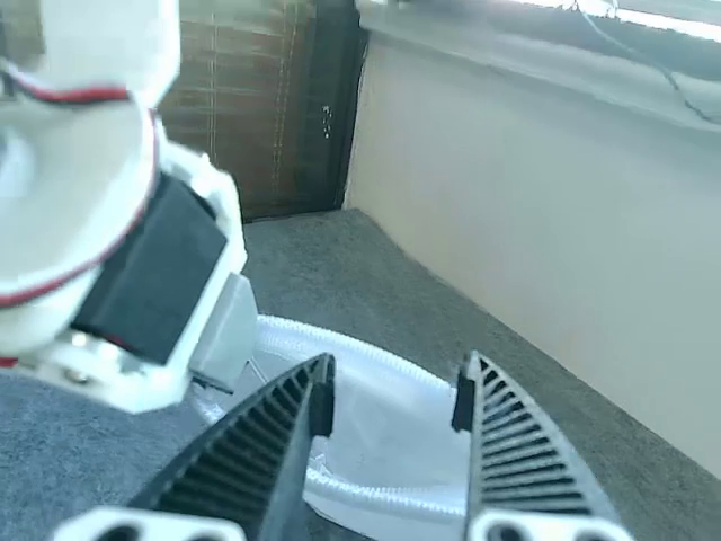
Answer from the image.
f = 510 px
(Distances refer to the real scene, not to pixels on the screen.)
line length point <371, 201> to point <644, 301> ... 0.39 m
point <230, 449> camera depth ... 0.09 m
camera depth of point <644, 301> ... 0.44 m
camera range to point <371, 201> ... 0.72 m
